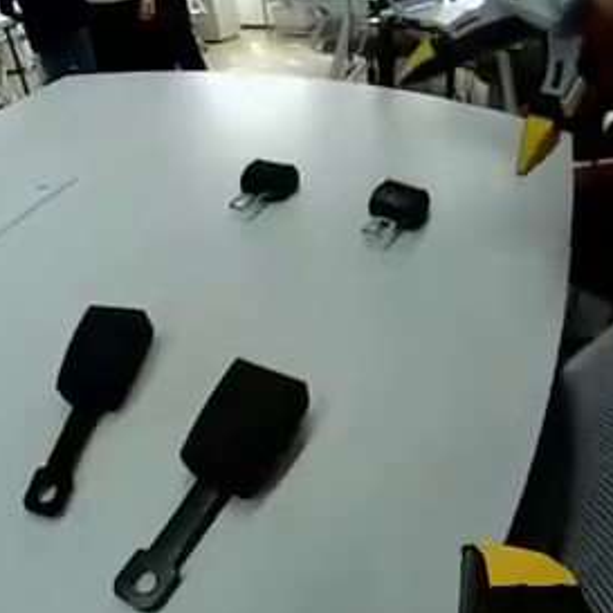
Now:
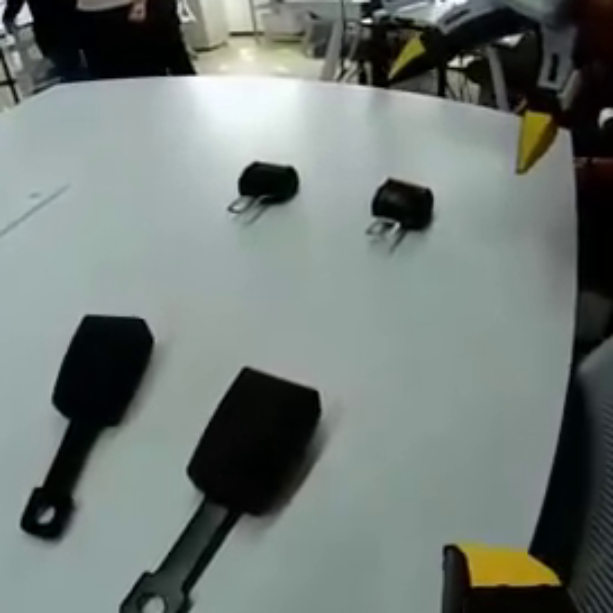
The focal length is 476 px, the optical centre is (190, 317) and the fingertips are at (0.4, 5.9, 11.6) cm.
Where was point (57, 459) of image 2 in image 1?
[59, 441]
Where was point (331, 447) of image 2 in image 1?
[317, 437]
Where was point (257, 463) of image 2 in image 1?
[246, 448]
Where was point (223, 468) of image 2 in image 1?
[214, 453]
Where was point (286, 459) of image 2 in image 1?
[275, 446]
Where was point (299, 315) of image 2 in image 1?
[294, 310]
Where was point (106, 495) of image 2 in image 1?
[105, 476]
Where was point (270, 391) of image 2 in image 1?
[261, 382]
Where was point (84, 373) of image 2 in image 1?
[87, 361]
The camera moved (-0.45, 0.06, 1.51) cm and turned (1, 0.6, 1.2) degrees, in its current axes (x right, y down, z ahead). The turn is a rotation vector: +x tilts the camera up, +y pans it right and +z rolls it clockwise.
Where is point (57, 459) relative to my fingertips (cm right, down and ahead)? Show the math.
Same point in image 1: (59, 441)
Lens distortion: small
With the camera's turn undone = (59, 441) rotated by (-1, -0.6, -1.2) degrees = (56, 453)
Shift in y = 453 - 459 = -6 px, too small to triangulate
Depth: about 27.2 cm
Right of the camera: about -8.1 cm
Down from the camera: about 8.6 cm
From the fingertips = (right, down, depth) - fingertips = (-8.1, 8.6, 27.2) - (0.4, 5.9, 11.6) = (-8.5, 2.7, 15.6) cm
Is that point where the fingertips would close? no
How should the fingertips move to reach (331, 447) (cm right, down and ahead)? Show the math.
Same point in image 1: (317, 437)
Lens distortion: too large to triangulate
Depth: about 25.1 cm
Right of the camera: about 7.8 cm
Down from the camera: about 7.3 cm
From the fingertips = (right, down, depth) - fingertips = (7.8, 7.3, 25.1) - (0.4, 5.9, 11.6) = (7.4, 1.4, 13.5) cm
Is that point where the fingertips would close? no
